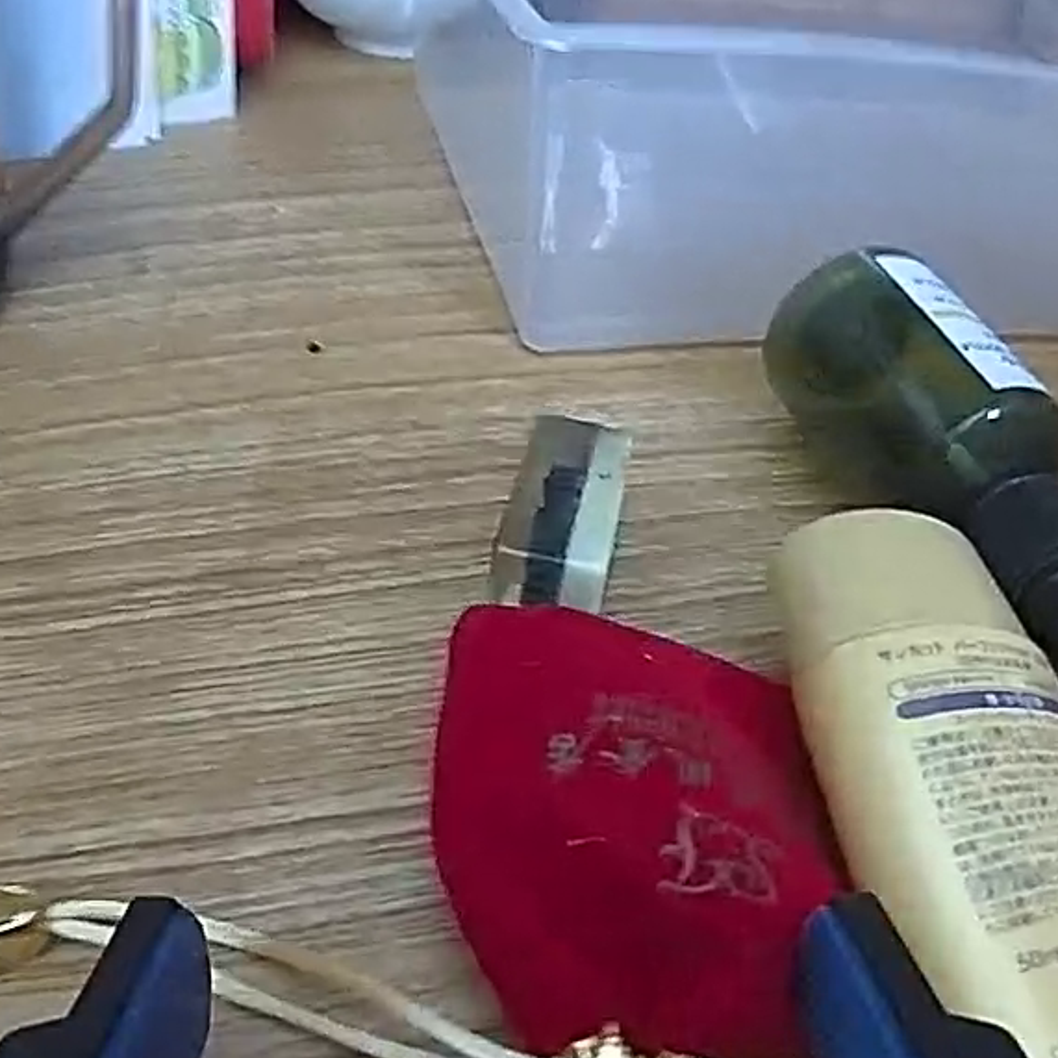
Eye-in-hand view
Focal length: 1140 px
Would moving the gripper rightward in the image take it from the cream tube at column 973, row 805 toward the red velvet pouch?
=> No.
Pick the item nearer the photo's right edge: the red velvet pouch or the dark green bottle at column 881, row 362?
=> The dark green bottle.
In a y-up frame laid over the photo, is the y component of the offset vector from the cream tube toward the dark green bottle at column 881, row 362 positive or negative?
=> Positive.
In a left-right mirrored copy of this photo, which side shows the dark green bottle at column 881, row 362, left or right?
=> Left.
Turning the picture 90 degrees clockwise into portrait, which half would hold the cream tube, the top or bottom?
=> Bottom.
If the dark green bottle at column 881, row 362 and the cream tube were towed in a line straight toward the camera, would the cream tube be in front?
=> Yes.
